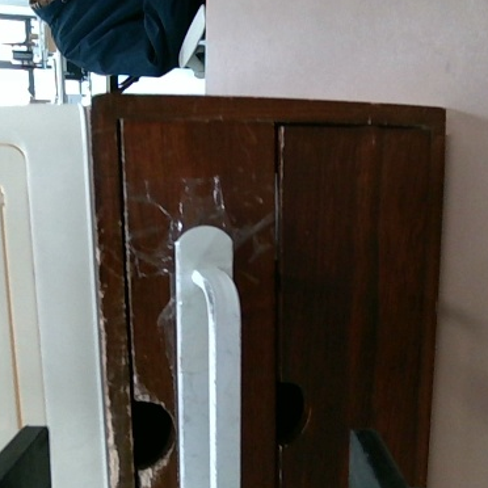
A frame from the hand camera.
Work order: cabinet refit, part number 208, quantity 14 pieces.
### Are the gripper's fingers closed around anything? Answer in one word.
No

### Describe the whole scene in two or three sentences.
A dark brown wooden piece with two panels, each with a round dark cutout, stands between a white panel and a pale pinkish surface. A white bar handle is attached to one of the panels, and the wood around it is scuffed. Dark blue fabric and a bright background show at the top left, and dark gripper tips show at the bottom.

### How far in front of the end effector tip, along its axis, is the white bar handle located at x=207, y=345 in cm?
9.5 cm

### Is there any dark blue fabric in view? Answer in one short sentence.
Yes, there is dark blue fabric at the top left.

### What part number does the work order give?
Part number 208

